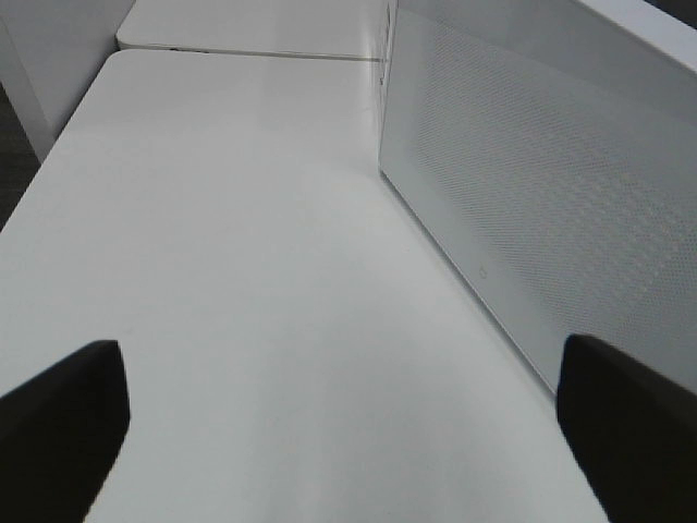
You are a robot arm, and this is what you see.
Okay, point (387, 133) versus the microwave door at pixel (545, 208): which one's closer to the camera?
microwave door at pixel (545, 208)
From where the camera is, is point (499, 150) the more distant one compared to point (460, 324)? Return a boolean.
false
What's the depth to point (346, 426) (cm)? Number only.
36
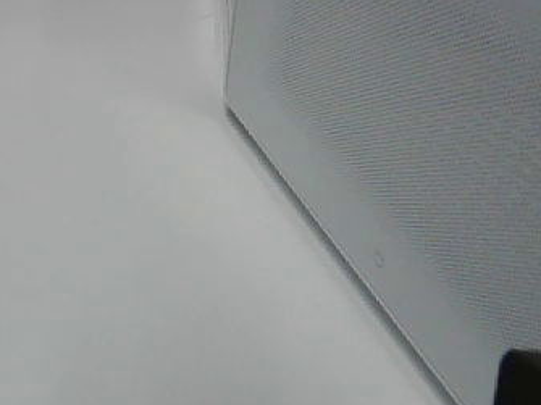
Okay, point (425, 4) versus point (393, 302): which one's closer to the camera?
point (425, 4)
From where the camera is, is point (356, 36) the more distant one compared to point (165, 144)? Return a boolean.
false
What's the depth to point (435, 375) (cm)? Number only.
41
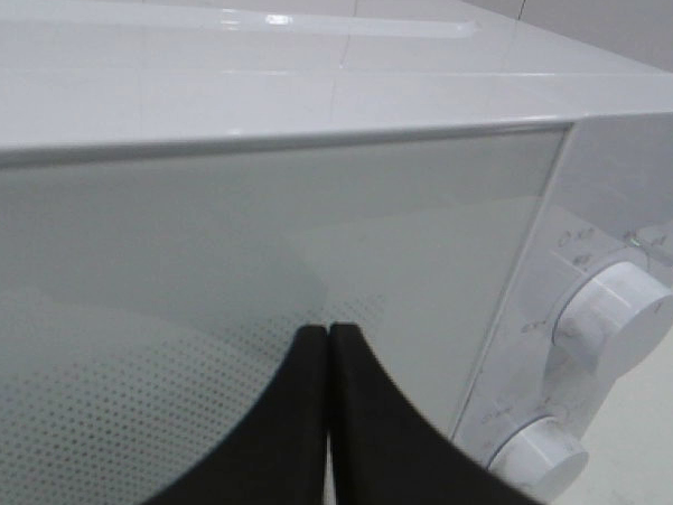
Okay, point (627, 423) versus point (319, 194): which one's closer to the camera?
point (319, 194)
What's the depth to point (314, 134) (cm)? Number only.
10
